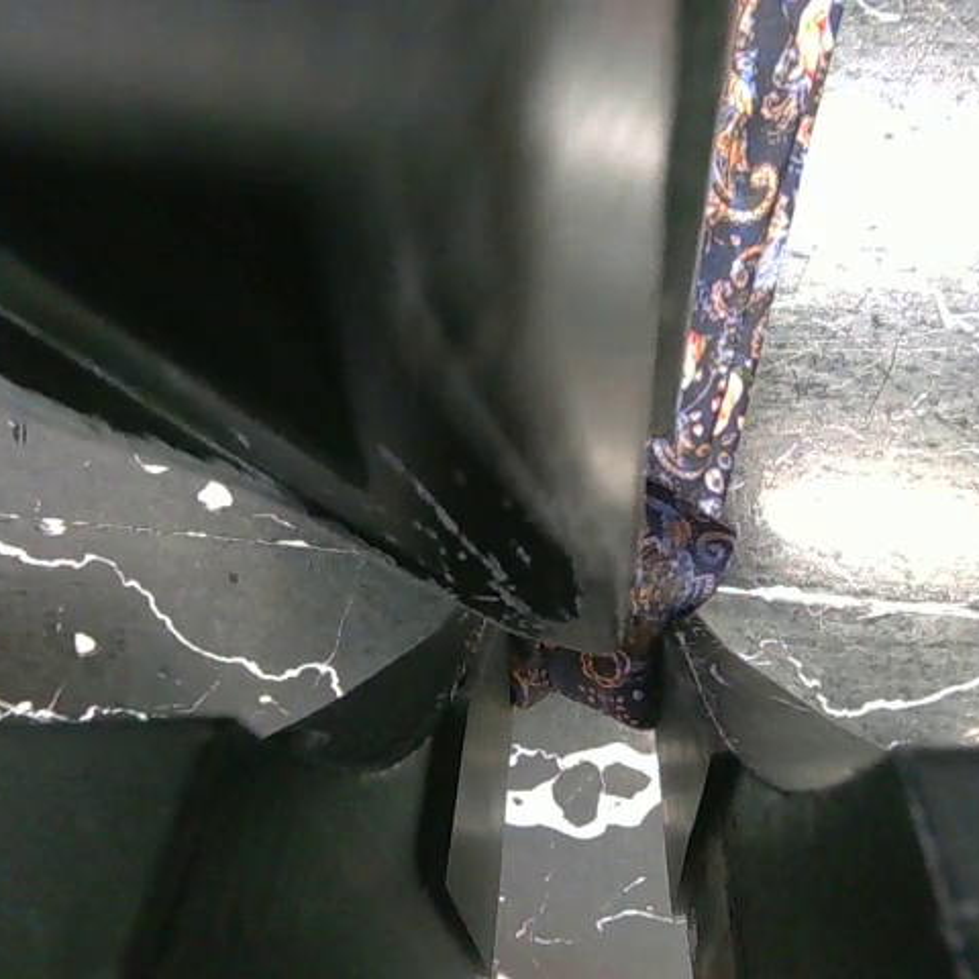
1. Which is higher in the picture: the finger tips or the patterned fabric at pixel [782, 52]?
The patterned fabric at pixel [782, 52] is higher in the picture.
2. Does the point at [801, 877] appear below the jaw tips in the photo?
Yes.
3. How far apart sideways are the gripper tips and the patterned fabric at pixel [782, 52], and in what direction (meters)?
From here, 0.026 meters right.
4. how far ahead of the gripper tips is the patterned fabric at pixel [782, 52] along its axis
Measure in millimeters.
About 31 millimeters, forward only.
